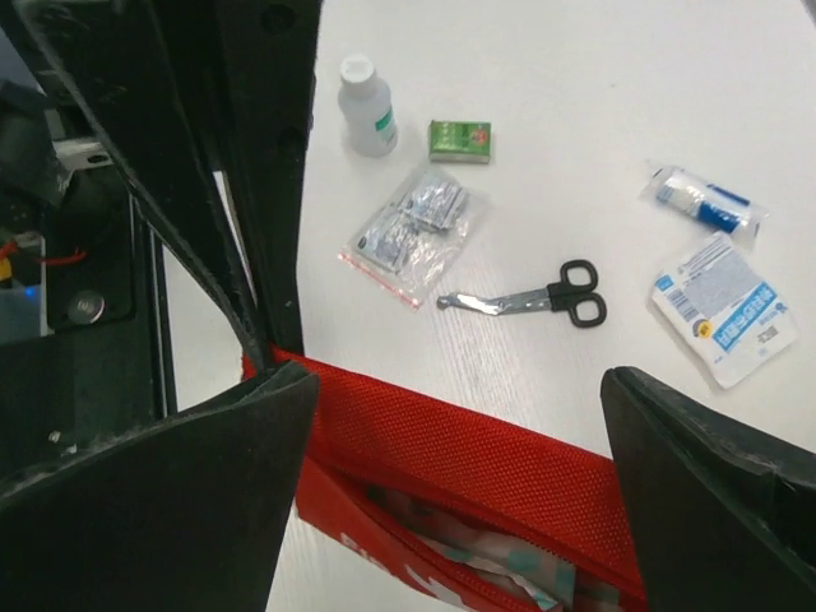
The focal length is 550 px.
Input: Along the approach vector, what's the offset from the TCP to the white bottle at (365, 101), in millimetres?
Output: I'd say 335 mm.
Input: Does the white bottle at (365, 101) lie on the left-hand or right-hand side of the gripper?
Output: It's left for the white bottle at (365, 101).
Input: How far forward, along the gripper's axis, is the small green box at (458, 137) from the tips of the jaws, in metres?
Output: About 0.366 m, forward only.
